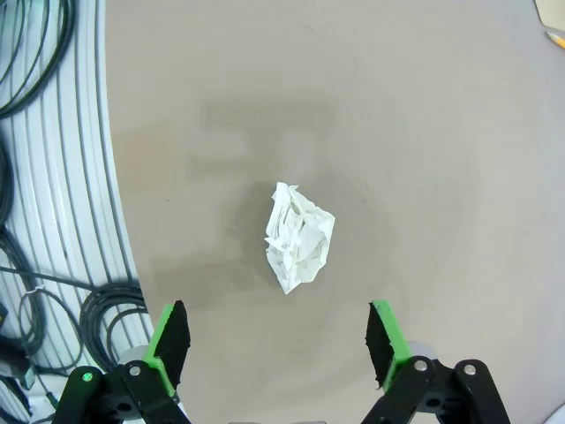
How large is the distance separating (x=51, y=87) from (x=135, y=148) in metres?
0.254

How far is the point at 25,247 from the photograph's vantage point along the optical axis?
0.336 metres

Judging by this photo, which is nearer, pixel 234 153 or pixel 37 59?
pixel 234 153

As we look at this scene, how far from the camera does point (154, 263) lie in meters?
0.199

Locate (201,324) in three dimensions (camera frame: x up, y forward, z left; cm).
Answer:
(-7.2, 21.0, 5.6)

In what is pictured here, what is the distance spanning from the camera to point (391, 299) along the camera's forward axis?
0.694 feet

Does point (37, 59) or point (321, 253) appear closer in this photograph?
point (321, 253)

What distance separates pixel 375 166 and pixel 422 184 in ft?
0.115

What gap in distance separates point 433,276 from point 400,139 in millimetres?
100

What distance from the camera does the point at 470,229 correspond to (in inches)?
7.99

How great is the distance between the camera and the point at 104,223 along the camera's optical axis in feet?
1.092

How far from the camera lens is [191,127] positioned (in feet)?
0.595

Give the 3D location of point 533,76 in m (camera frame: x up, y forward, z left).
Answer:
(0.114, 0.179, -0.199)

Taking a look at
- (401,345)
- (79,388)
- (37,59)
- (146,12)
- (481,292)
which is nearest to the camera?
(79,388)

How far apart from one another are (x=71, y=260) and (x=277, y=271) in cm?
29.9

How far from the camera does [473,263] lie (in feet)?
0.686

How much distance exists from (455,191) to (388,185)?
0.051m

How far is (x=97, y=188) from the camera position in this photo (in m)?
0.324

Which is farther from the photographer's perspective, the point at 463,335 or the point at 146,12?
the point at 463,335

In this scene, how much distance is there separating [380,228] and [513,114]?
0.138 meters

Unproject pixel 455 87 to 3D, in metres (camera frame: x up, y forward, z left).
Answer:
(0.089, 0.181, -0.116)

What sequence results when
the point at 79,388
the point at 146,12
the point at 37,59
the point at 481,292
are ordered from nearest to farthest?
the point at 79,388
the point at 146,12
the point at 481,292
the point at 37,59

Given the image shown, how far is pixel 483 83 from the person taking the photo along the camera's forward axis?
0.180 metres
